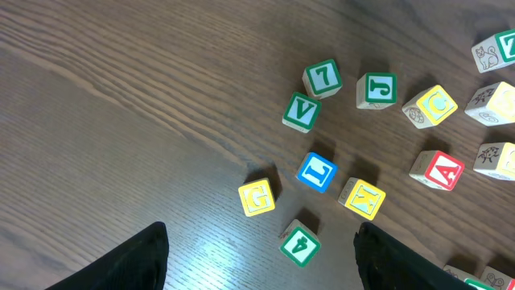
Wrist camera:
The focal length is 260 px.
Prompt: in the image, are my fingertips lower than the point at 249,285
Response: No.

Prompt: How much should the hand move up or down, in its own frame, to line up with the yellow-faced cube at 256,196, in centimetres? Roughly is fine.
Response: Go 9 cm down.

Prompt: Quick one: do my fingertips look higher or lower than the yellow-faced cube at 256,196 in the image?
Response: The fingertips are lower in the image.

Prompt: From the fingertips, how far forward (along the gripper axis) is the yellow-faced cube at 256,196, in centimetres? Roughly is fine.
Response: About 14 cm, forward only.

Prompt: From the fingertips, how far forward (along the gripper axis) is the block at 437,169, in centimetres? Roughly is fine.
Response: About 14 cm, forward only.

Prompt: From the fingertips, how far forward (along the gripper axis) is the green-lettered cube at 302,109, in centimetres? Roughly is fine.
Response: About 18 cm, forward only.

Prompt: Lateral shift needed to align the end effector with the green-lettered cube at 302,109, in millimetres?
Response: Just about 43 mm to the right.

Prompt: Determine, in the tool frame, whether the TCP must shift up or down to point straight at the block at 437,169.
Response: Move the gripper down.

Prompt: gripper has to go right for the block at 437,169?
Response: Yes

